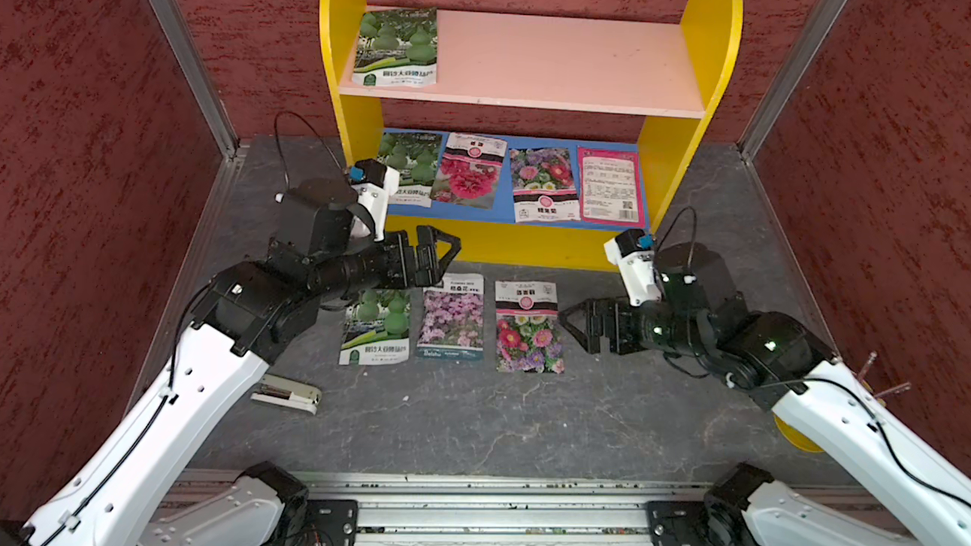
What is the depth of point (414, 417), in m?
0.856
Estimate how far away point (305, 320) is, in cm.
49.6
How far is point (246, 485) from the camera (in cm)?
63.3
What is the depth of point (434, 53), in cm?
77.7
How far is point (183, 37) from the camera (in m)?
1.029
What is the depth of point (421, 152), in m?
1.012
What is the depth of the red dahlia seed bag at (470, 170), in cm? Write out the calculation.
Physical span ~ 10.9 cm
Opposite edges: (441, 164), (500, 176)
Span in the image = sqrt((500 - 441)**2 + (176 - 164)**2) = 60 px
Focal length ~ 540 px
Distance = focal length * physical span / span in the image = 540 * 10.9 / 60 = 98.1 cm
